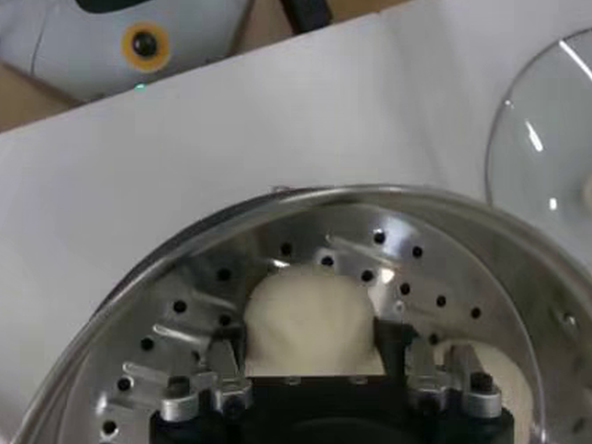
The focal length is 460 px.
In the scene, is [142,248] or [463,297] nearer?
[463,297]

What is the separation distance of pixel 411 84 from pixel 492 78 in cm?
8.5

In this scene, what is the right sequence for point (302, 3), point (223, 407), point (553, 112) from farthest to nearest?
1. point (302, 3)
2. point (553, 112)
3. point (223, 407)

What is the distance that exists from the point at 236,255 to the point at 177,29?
73.3 cm

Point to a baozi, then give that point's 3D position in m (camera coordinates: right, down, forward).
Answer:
[311, 324], at (0.007, 0.051, 0.227)

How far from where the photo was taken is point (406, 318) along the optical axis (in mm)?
266

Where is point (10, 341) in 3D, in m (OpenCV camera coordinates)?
(-0.221, 0.093, 0.349)

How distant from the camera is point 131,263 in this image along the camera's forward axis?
36.8 centimetres

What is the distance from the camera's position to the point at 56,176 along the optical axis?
35.4cm

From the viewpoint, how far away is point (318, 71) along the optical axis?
0.401 m

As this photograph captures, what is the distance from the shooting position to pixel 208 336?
9.43 inches

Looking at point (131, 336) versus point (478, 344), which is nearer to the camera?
point (131, 336)

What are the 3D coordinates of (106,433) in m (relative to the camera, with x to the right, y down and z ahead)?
(-0.096, 0.108, 0.230)

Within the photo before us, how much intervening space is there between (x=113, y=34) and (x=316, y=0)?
490 mm

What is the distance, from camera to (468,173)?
0.433 meters

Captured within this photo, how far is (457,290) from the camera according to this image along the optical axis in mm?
270

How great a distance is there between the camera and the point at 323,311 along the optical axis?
0.230 m

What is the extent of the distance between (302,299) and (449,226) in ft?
0.301
